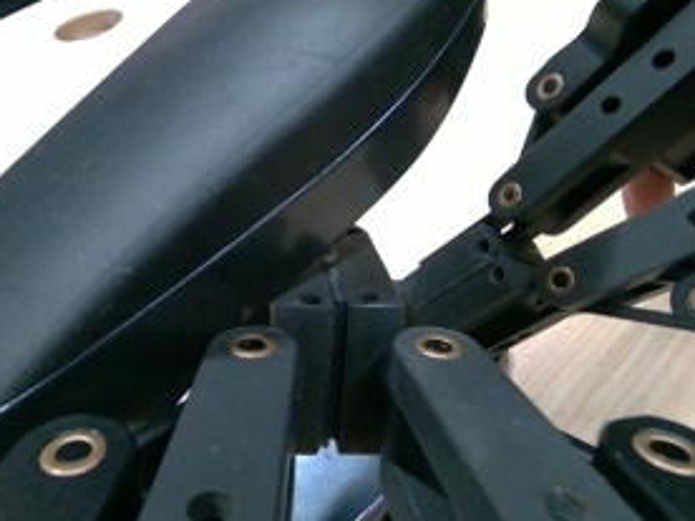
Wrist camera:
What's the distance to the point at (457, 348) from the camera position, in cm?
~7.7 centimeters
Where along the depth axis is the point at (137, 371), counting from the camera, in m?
~0.075 meters
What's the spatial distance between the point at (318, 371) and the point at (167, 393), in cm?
~2.3 centimeters
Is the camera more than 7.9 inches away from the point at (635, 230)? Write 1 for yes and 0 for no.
0
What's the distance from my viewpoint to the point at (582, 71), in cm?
~11.3 centimeters
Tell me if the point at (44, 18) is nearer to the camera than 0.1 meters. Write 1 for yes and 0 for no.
0
